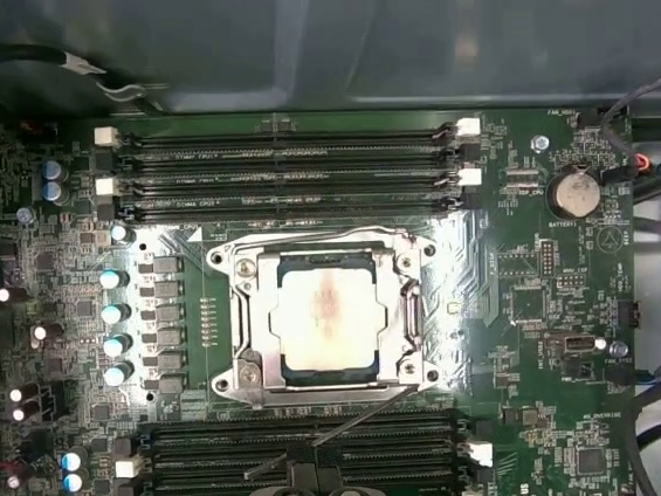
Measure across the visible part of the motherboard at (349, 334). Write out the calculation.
Physical span ≈ 28.3 cm
Edges: (13, 336), (632, 333)
Span in the image = √((632 − 13)² + (336 − 333)²) = 619 px
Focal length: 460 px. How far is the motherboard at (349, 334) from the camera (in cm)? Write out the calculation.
Depth = focal length × physical span / span in the image = 460 × 28.3 / 619 = 21.0 cm
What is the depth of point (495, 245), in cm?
21.0
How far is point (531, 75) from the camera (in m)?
0.180
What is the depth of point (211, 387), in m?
0.207
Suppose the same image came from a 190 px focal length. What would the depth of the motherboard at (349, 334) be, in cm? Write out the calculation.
Depth = focal length × physical span / span in the image = 190 × 28.3 / 619 = 8.7 cm
